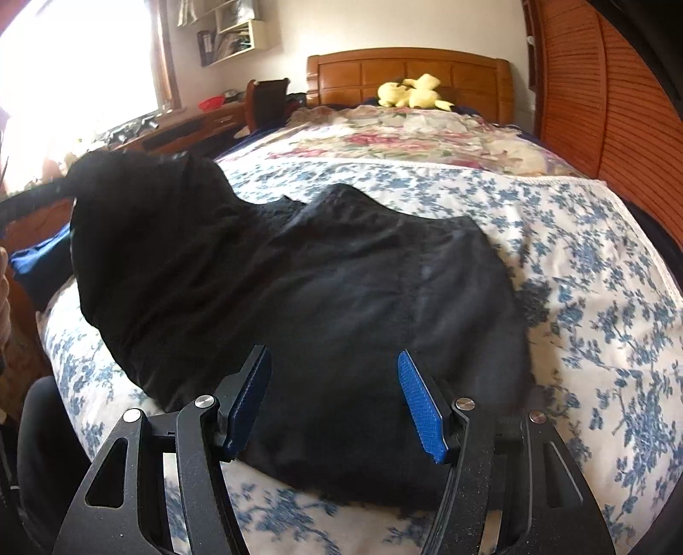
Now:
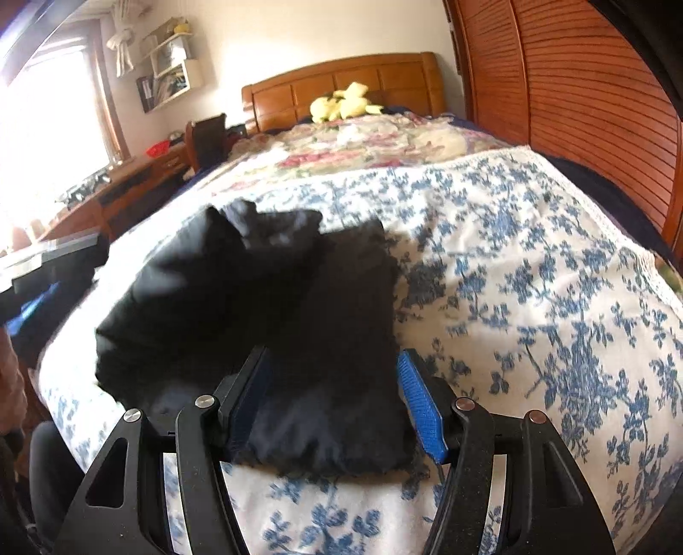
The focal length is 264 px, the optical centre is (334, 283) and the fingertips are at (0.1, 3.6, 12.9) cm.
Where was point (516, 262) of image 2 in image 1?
[608, 302]
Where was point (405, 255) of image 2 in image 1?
[509, 269]
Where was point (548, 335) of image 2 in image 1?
[635, 380]
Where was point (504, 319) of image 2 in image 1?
[597, 356]
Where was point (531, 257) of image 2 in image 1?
[618, 299]
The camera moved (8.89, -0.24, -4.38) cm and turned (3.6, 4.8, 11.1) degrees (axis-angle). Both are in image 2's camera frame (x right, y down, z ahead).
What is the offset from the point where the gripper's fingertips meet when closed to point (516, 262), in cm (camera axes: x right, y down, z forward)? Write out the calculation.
Same point in image 1: (608, 302)
Lens distortion: too large to triangulate
Estimated depth ≈ 24.1 cm
Right of the camera ≈ 20.2 cm
Down from the camera ≈ -2.3 cm
Offset = (right, down, depth) - fingertips = (20.2, -2.3, 24.1) - (0.1, 3.6, 12.9) = (20.1, -5.9, 11.2) cm
Between the fingers? no
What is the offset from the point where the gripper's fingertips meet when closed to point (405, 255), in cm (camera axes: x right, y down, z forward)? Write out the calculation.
Same point in image 1: (509, 269)
Lens distortion: too large to triangulate
Estimated depth ≈ 32.3 cm
Right of the camera ≈ 9.0 cm
Down from the camera ≈ -3.4 cm
Offset = (right, down, depth) - fingertips = (9.0, -3.4, 32.3) - (0.1, 3.6, 12.9) = (8.9, -7.0, 19.4) cm
Between the fingers? no
